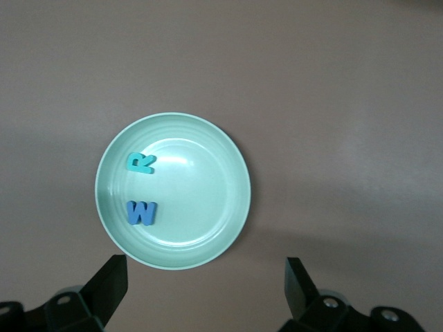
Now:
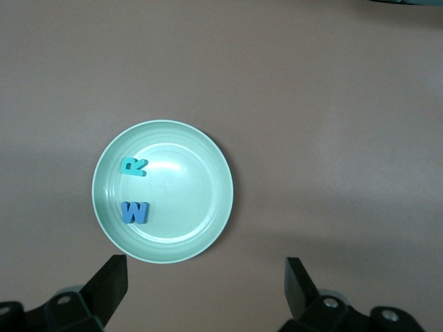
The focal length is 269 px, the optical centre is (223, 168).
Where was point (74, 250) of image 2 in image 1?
[74, 251]
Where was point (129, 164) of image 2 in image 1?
[136, 160]
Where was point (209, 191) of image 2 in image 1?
[223, 192]
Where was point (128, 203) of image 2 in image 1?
[134, 203]
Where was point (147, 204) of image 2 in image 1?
[155, 204]
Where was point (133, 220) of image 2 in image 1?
[139, 221]
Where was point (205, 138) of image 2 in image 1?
[221, 134]
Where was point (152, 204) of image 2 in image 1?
[160, 204]
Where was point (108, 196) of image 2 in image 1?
[112, 193]
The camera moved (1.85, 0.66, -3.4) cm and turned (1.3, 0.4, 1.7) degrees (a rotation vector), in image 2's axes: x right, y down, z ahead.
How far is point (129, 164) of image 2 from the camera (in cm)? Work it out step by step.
In image 1: (136, 160)
Lens distortion: small
With the camera's turn undone = (136, 160) rotated by (-1.3, -0.4, -1.7) degrees = (134, 169)
Disparity in x = 134 − 129 = 5 px, too small to triangulate
Depth by eye ≈ 39.6 cm
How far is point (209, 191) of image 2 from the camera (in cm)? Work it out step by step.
In image 1: (223, 192)
Lens distortion: small
With the camera's turn undone = (223, 192) rotated by (-1.3, -0.4, -1.7) degrees = (222, 198)
Disparity in x = 222 − 209 = 13 px
Pixels from centre = 222 − 223 = -1 px
Depth = (focal length × move right − pixels from centre × move ahead) / disparity = (269 × 1.85 − (-1) × (-3.4)) / 13 = (497.65 − 3.4) / 13 = 494.25 / 13 = 38.0 cm
